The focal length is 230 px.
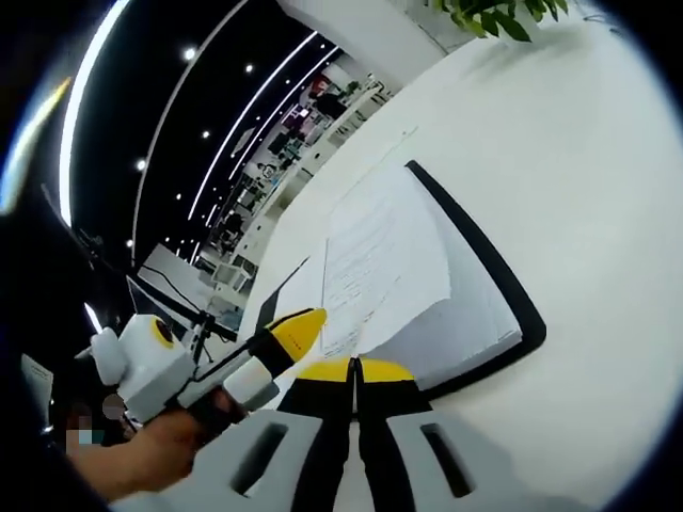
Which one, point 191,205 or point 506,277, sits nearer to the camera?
point 506,277

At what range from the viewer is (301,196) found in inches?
38.16

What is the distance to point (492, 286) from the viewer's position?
126 millimetres

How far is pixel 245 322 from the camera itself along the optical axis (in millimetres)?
607

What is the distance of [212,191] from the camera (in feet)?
16.397

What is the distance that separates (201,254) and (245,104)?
3893mm

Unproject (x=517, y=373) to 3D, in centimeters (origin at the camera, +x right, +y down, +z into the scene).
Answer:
(9.7, 6.6, 9.3)

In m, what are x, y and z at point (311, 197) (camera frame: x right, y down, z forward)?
(-0.142, -0.227, 0.776)

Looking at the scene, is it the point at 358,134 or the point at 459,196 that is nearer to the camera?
the point at 459,196

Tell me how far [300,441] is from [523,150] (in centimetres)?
27.4

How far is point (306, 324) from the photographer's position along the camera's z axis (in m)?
0.161

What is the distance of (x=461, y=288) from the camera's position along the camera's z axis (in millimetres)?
144

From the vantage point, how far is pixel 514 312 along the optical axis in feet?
0.371

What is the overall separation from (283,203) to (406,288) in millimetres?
3218

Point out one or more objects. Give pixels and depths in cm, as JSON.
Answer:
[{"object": "top page", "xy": [384, 257], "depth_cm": 23.7}]

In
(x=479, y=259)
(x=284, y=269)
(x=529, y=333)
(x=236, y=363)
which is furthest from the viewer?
(x=284, y=269)

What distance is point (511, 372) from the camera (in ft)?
0.314

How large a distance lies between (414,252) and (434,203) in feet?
0.200
